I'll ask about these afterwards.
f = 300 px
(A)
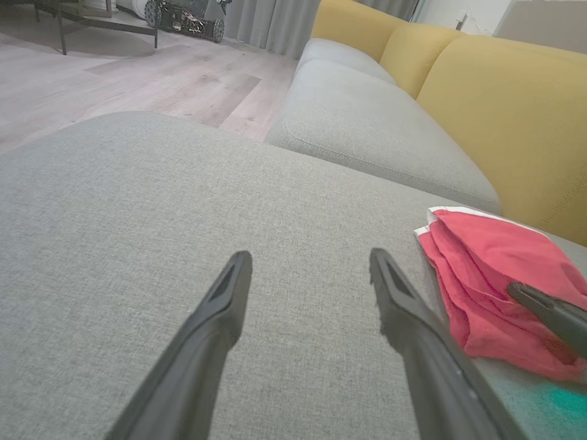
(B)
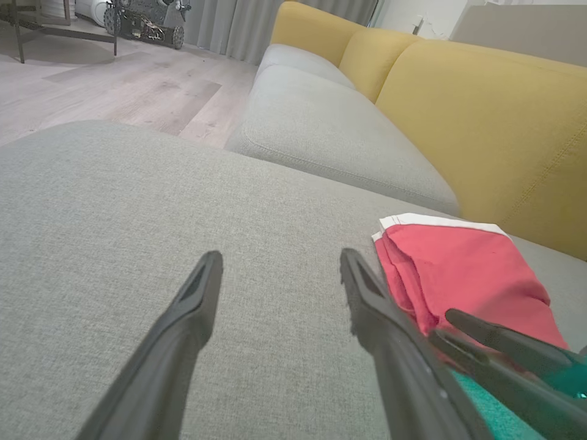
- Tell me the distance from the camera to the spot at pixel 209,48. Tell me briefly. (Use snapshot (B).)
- It's about 130.9 in away.
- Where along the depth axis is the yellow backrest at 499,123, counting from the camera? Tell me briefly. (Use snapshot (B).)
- It's about 28.8 in away.
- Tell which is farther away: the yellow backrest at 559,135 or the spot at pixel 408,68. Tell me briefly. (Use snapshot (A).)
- The spot at pixel 408,68 is the more distant one.
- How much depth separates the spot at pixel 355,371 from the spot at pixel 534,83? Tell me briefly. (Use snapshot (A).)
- Depth difference is 21.3 in.
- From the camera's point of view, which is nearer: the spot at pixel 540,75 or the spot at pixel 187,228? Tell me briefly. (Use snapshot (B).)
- The spot at pixel 187,228, by the look of it.
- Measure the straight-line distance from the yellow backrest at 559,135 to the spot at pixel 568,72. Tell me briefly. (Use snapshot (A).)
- approx 7.2 in
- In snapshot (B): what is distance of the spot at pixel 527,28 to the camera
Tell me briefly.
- 45.8 in from the camera.
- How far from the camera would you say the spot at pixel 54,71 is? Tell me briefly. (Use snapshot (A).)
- The spot at pixel 54,71 sits about 54.2 in away.
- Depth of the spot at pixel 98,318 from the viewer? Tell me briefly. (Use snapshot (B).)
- Somewhere near 7.0 in.
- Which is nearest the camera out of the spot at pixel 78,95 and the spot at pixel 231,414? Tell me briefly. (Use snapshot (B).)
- the spot at pixel 231,414
